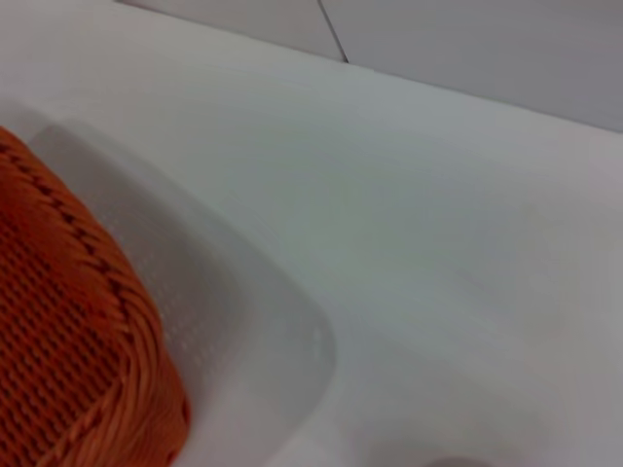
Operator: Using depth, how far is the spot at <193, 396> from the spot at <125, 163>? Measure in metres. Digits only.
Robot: 0.17
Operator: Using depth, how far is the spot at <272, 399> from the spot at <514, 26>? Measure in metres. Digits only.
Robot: 0.19
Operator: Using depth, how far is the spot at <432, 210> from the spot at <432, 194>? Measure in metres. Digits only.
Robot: 0.01
